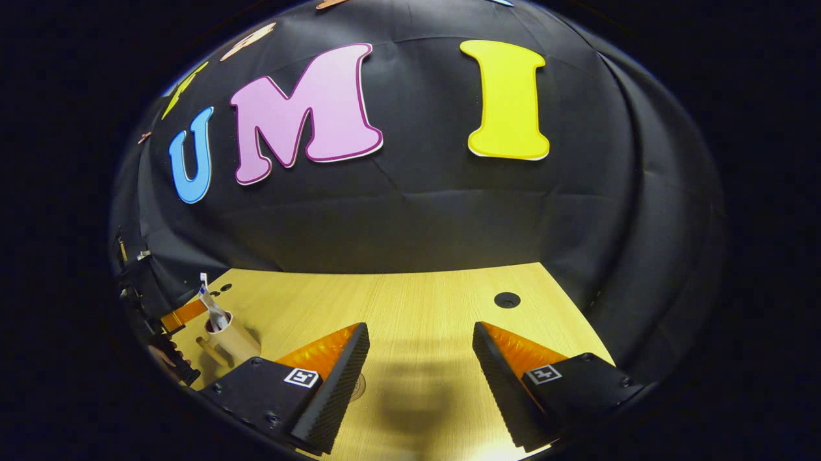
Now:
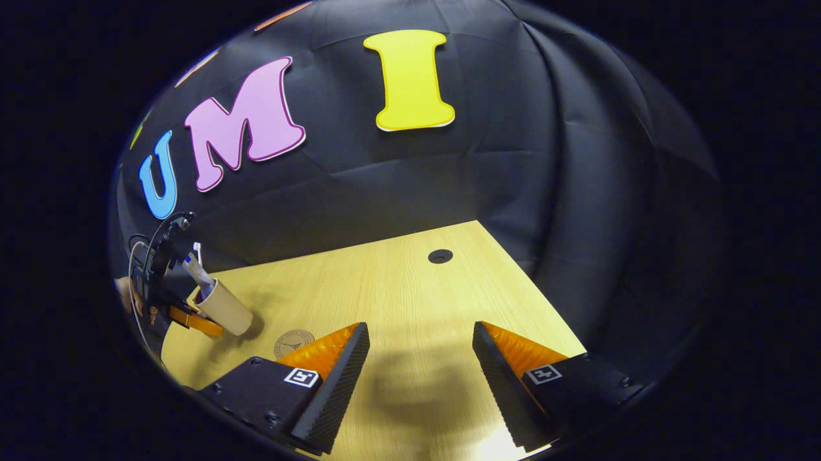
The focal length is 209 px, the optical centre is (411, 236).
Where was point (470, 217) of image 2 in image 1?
[534, 258]
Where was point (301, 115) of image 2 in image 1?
[378, 116]
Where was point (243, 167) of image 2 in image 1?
[298, 165]
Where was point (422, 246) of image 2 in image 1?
[486, 286]
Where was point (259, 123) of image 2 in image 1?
[326, 117]
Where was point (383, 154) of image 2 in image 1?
[466, 181]
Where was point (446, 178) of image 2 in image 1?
[525, 216]
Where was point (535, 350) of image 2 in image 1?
on the gripper
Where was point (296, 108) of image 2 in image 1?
[372, 106]
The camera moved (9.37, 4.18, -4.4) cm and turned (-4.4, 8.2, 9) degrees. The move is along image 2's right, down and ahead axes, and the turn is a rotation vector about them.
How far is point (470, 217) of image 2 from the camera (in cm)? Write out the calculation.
In image 1: (534, 258)
Lens distortion: too large to triangulate
Depth ≈ 56.0 cm
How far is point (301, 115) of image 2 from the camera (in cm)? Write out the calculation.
In image 1: (378, 116)
Lens distortion: too large to triangulate
Depth ≈ 33.2 cm
